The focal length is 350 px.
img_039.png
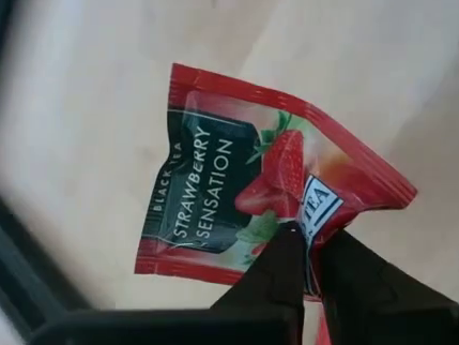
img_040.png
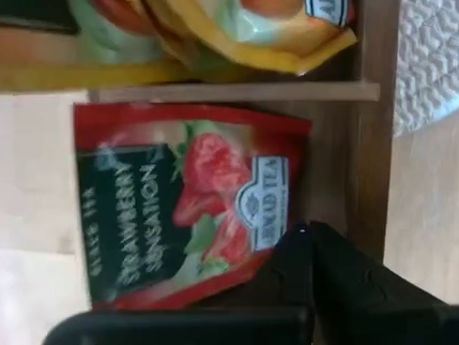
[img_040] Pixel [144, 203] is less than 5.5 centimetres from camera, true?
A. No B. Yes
A.
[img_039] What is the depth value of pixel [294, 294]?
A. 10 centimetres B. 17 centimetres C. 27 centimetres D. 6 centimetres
D.
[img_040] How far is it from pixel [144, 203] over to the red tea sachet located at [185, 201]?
1 centimetre
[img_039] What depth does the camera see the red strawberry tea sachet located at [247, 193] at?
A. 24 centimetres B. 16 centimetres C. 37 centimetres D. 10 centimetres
D.
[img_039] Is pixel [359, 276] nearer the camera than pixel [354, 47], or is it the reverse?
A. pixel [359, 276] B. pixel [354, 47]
A.
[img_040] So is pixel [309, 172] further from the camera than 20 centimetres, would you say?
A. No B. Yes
A.
